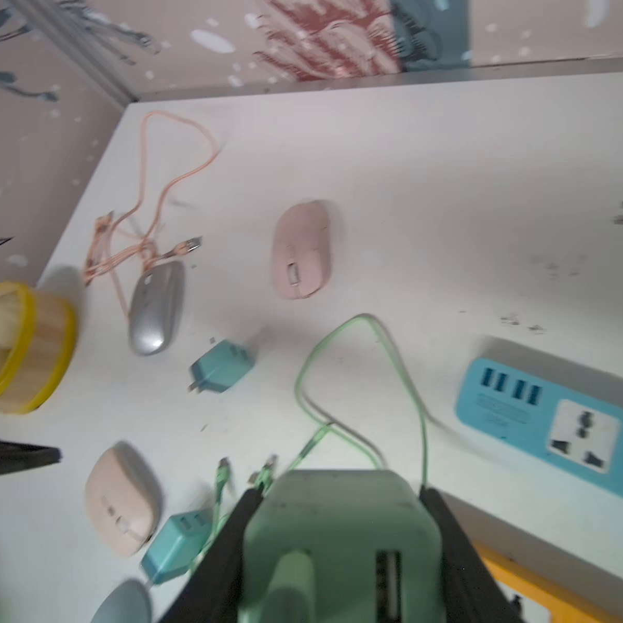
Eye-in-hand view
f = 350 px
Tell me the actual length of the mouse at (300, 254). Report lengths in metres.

0.099 m.

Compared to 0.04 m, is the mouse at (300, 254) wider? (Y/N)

Y.

